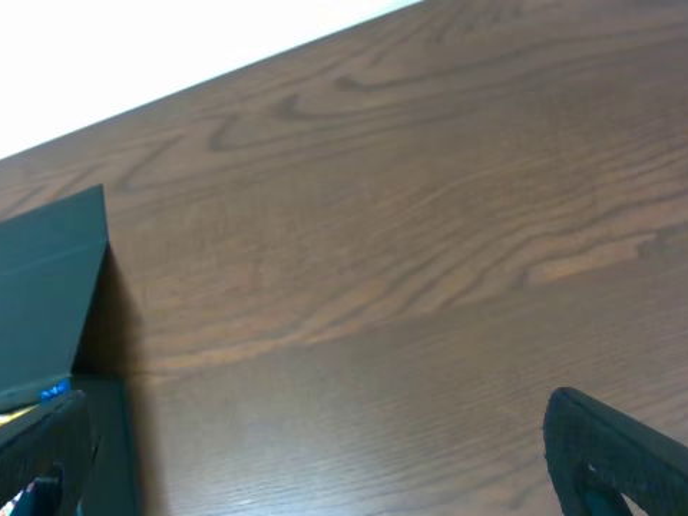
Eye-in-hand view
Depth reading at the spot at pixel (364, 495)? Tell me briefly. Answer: Roughly 43 centimeters from the viewpoint.
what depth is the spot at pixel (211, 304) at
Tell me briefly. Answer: It's roughly 50 centimeters from the lens.
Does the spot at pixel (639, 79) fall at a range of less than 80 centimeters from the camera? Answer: Yep.
